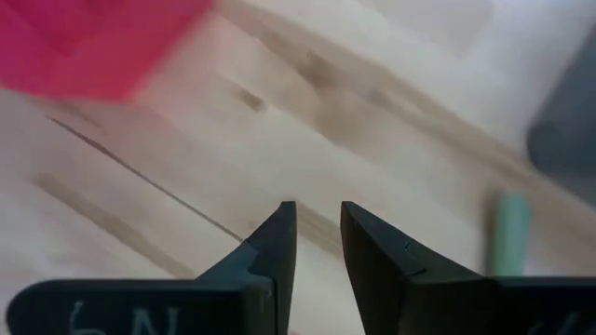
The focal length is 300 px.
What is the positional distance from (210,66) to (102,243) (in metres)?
0.14

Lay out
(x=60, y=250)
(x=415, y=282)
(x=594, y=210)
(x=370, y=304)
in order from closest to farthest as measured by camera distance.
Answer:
(x=415, y=282), (x=370, y=304), (x=594, y=210), (x=60, y=250)

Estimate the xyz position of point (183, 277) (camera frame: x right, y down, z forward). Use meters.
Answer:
(-0.075, 0.075, 0.202)

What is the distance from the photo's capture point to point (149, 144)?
20.5 cm

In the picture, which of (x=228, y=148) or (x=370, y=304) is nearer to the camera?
(x=370, y=304)

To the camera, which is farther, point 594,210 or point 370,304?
point 594,210

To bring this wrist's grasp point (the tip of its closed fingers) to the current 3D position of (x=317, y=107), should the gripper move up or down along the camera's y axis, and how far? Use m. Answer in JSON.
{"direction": "up", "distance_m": 0.056}

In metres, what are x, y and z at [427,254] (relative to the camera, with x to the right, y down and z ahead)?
(0.030, 0.021, 0.069)

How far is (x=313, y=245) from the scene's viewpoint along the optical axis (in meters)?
0.20

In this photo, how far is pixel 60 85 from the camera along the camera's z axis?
0.21 meters

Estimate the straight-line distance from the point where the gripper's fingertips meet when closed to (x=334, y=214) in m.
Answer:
0.09

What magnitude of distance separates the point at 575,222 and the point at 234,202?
0.711 feet

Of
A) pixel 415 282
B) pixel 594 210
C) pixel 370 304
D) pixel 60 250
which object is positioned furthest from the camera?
pixel 60 250

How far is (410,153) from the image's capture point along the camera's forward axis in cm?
19.5

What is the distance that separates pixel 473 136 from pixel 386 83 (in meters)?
0.07

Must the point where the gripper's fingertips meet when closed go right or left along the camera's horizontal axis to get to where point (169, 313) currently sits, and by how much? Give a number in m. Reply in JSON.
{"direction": "left", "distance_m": 0.025}

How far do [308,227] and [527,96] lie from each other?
0.16 meters

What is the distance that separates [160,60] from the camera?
0.20m

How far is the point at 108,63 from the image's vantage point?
206mm

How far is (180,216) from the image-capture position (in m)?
0.20

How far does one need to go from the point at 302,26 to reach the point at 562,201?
0.20m

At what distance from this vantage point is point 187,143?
0.20 meters

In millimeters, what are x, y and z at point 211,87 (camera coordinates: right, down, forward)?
(-57, -53, 204)

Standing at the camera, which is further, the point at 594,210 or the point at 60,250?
the point at 60,250

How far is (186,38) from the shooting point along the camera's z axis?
20.5 centimetres

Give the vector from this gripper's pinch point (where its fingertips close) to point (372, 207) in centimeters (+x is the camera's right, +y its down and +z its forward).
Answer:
(3.8, 0.8, 8.7)

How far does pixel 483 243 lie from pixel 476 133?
7.0 centimetres
